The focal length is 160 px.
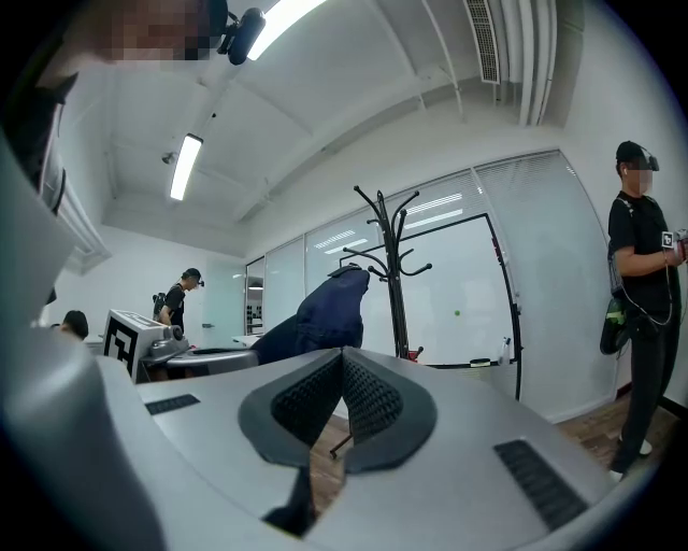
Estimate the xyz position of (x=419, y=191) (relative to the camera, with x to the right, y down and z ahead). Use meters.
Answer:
(0.730, -0.814, 1.414)

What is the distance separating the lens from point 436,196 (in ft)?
4.315

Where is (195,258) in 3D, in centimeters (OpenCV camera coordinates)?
(-292.1, -29.7, 249.9)

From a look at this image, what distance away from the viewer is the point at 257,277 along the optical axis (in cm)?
302.8

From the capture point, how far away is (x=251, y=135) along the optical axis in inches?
61.01

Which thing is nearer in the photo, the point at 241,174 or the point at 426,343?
the point at 426,343

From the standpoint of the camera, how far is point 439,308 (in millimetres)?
900

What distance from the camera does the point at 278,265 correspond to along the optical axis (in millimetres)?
2531

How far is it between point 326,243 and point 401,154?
138.3 cm

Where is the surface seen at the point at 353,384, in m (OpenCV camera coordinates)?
(0.005, 0.066, 0.086)

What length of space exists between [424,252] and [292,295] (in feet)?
5.919

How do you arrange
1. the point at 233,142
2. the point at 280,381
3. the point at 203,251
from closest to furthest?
the point at 280,381 < the point at 233,142 < the point at 203,251

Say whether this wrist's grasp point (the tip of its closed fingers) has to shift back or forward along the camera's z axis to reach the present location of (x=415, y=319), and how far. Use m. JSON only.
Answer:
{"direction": "forward", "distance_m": 0.873}

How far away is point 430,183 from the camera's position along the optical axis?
4.450ft

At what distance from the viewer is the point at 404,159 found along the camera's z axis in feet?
4.978

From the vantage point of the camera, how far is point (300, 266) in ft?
7.273

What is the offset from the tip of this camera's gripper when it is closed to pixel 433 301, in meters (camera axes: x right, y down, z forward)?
(0.554, 0.119, 0.821)

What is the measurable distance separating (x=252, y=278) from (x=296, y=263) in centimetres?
154.7

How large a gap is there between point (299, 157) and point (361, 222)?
4.862 feet

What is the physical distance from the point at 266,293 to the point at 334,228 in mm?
1692

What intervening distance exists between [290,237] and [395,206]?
1606 millimetres

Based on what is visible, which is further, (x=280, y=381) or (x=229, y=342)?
(x=229, y=342)

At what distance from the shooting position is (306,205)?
2.299m

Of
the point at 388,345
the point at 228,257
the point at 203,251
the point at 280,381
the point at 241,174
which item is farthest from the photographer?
the point at 228,257

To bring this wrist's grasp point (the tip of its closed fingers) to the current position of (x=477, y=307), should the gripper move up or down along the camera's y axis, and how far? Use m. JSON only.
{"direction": "down", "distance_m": 0.134}

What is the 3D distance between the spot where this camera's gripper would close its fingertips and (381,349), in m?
1.161
